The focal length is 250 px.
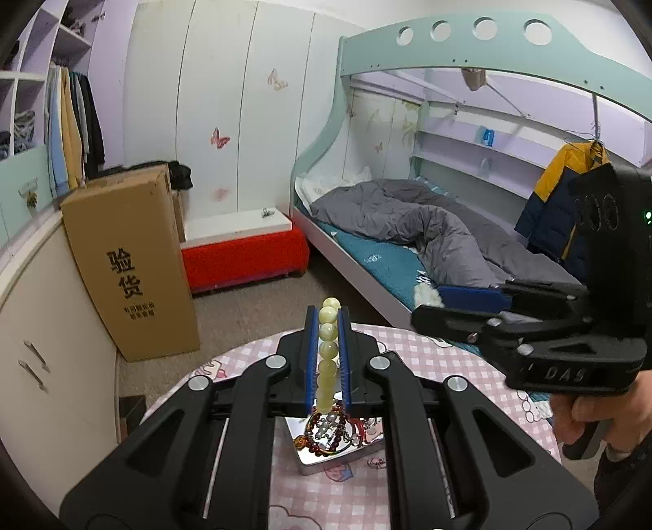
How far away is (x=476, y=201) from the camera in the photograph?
1683mm

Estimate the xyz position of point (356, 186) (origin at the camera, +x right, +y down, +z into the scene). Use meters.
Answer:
(0.191, -0.432, 1.630)

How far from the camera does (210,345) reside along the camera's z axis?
3.584 ft

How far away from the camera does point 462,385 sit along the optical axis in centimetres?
6.2

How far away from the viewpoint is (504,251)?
3.373ft

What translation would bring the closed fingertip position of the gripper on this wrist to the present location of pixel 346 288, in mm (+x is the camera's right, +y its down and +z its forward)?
(123, 200, 1484)

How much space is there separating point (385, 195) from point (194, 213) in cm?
122.1

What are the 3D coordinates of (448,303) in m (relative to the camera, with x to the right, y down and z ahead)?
(0.086, 0.037, 0.163)

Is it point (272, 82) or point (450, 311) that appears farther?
point (272, 82)

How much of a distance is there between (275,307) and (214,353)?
45.6 centimetres

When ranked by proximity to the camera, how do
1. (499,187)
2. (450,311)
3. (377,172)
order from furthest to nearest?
(377,172)
(499,187)
(450,311)

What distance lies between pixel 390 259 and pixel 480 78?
3.162 ft

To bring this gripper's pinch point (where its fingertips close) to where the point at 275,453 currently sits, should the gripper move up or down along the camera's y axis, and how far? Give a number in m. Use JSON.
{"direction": "down", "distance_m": 0.182}

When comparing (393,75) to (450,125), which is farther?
(450,125)

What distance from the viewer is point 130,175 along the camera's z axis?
0.734 meters

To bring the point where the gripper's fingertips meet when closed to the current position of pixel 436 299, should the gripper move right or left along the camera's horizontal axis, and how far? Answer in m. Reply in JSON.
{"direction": "right", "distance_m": 0.076}

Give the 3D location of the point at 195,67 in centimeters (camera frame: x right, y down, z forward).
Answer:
(-75.0, -104.7, 99.1)

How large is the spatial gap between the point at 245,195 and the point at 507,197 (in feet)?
5.937

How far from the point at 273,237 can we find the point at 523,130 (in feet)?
6.052

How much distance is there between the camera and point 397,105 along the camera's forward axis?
5.761ft

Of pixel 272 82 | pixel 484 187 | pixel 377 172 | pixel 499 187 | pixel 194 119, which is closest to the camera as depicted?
pixel 194 119

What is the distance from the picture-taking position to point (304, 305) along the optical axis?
1.435 meters

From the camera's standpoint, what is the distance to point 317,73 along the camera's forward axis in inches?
53.55

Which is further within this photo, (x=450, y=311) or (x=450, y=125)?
(x=450, y=125)

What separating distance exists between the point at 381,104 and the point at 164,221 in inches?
67.39

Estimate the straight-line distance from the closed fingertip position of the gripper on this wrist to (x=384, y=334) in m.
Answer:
0.270

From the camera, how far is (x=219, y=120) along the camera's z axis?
1239 millimetres
